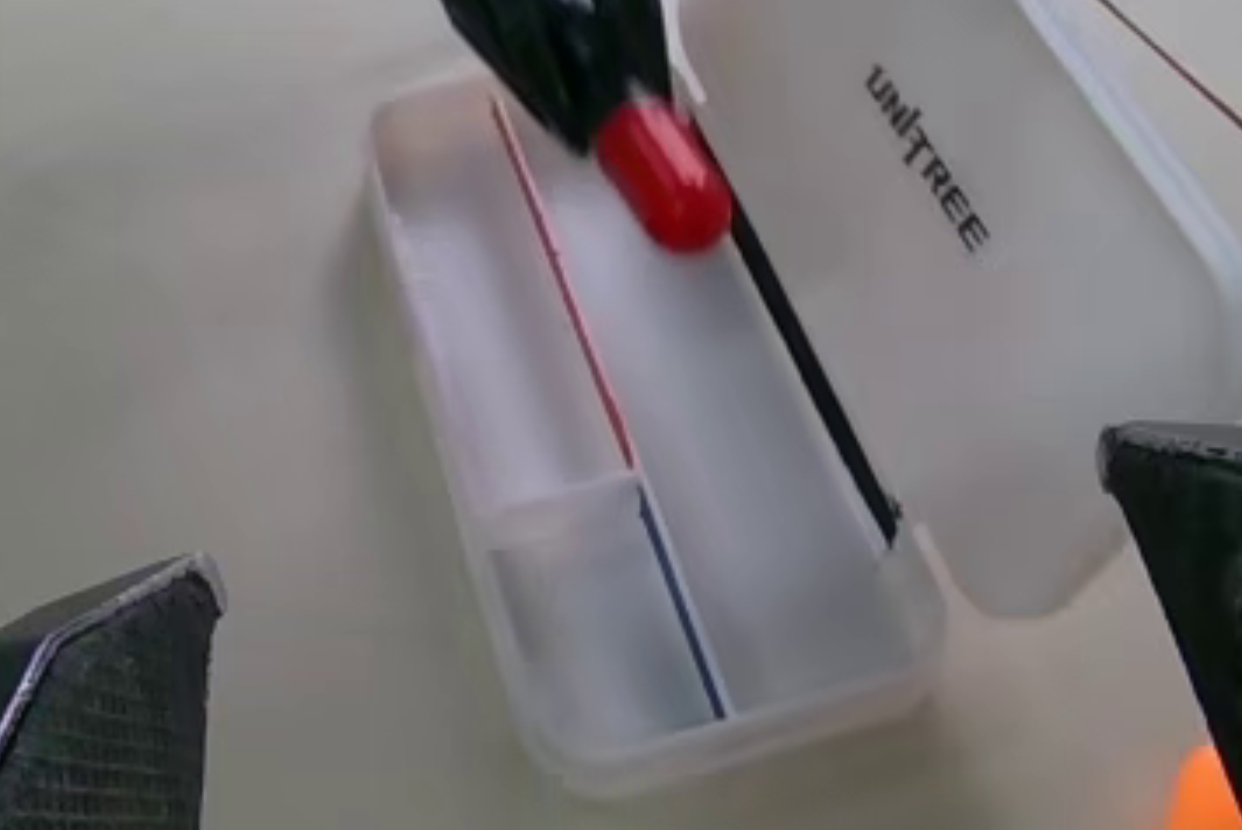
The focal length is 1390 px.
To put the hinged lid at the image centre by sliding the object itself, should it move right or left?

left

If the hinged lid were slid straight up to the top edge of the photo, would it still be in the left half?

no

